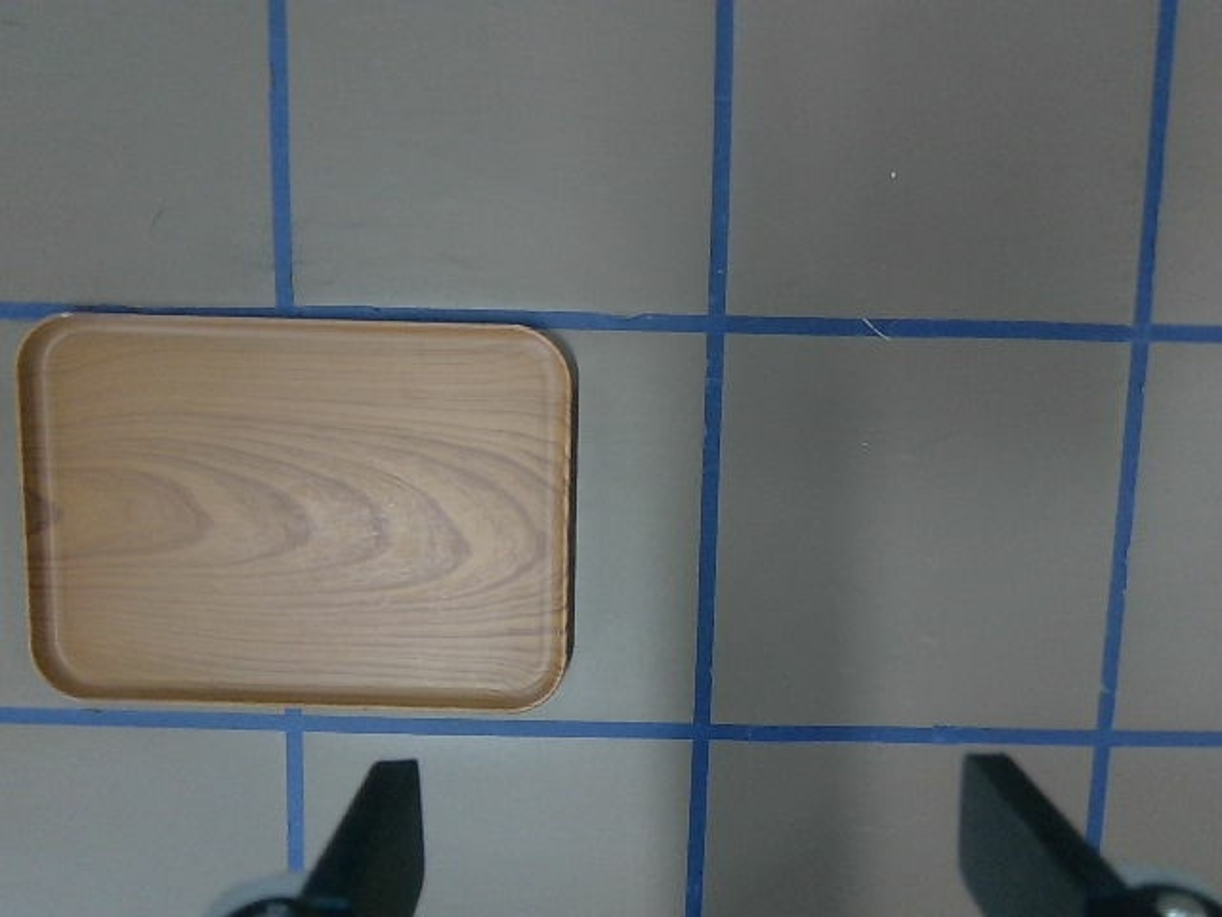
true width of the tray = 31.1 cm
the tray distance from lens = 51.0 cm
